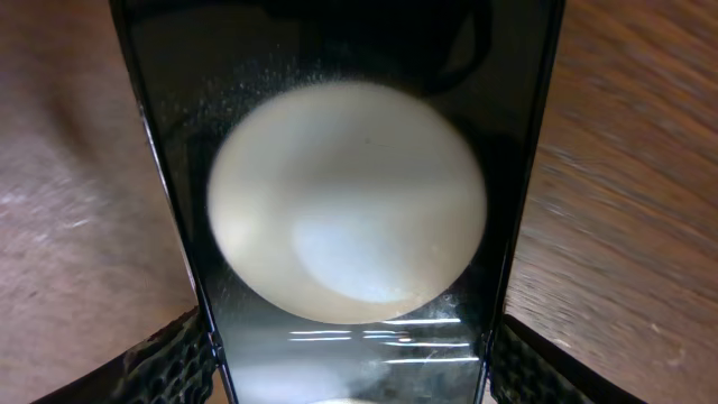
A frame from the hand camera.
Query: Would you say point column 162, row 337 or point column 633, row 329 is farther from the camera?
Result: point column 633, row 329
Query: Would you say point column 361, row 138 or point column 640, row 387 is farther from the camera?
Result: point column 640, row 387
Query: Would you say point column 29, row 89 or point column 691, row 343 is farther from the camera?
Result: point column 691, row 343
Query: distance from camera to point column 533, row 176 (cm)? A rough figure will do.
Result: 8
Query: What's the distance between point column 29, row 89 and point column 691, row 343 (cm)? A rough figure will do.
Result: 18
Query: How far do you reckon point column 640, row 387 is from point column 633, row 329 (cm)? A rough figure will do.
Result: 3
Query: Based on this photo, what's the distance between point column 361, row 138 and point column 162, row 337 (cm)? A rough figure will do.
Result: 6
